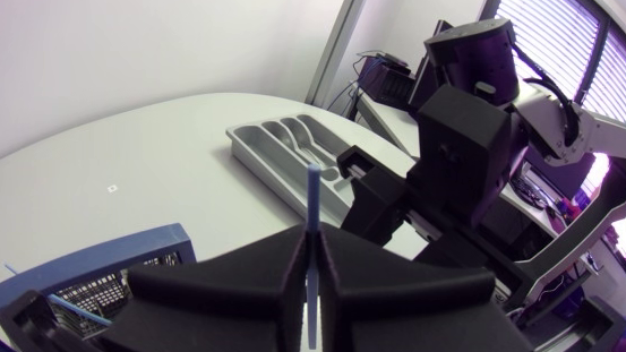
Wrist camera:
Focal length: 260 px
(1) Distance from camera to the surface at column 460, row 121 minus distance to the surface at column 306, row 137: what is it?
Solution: approx. -570 mm
